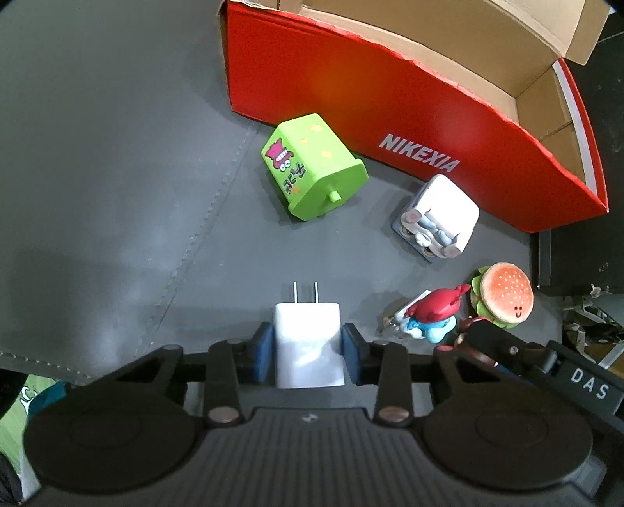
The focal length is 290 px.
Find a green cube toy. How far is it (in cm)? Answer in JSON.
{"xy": [311, 164], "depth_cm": 15.7}
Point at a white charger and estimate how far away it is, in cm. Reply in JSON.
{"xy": [308, 344], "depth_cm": 14.8}
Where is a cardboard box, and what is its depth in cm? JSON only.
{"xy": [479, 103], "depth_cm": 12.2}
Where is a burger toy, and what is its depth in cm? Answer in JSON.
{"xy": [501, 295], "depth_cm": 18.0}
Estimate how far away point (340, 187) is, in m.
0.17
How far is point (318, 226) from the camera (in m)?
0.20
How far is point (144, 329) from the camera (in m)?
0.16
